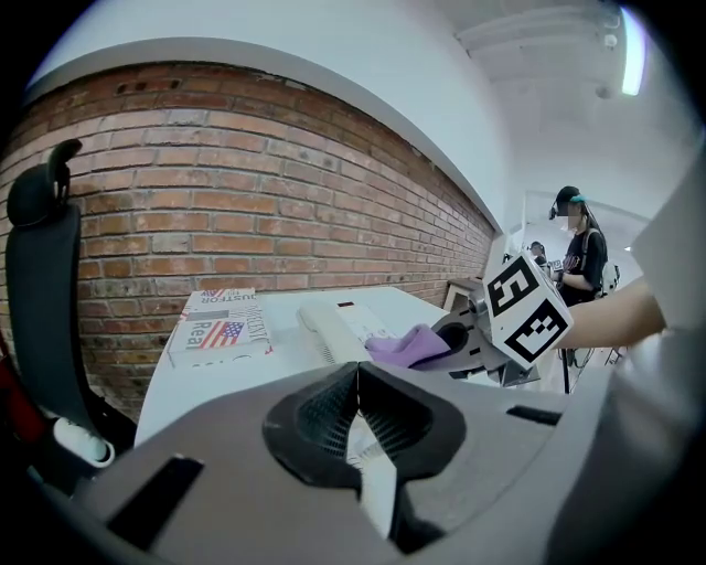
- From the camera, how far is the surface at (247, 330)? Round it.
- 10 in
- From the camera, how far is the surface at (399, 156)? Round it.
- 25 in
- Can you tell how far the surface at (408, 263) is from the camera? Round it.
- 35 in
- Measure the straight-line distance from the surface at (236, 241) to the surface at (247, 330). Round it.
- 11 in
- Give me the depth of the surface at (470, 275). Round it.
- 65 in
